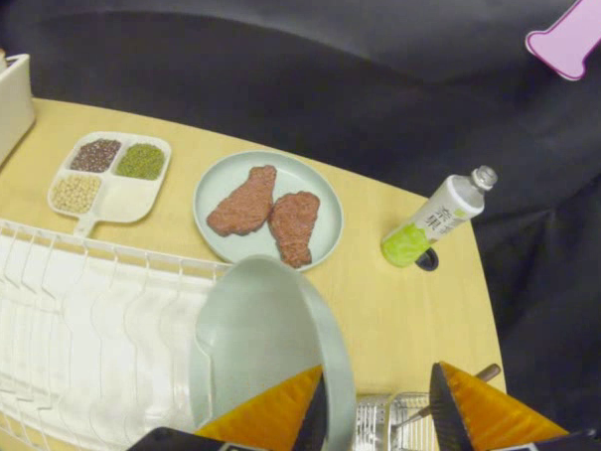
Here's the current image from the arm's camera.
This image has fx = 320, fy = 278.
Compute the depth of the point at (173, 357) in camera coordinates.
Roughly 0.297 metres
Out of the point at (259, 35) and the point at (566, 204), which one is the farther away?
The point at (566, 204)
How far does the camera sit from the point at (206, 153)?
Roughly 0.509 metres
Of the point at (522, 194) and the point at (242, 84), which lies nearer to the camera?
The point at (242, 84)
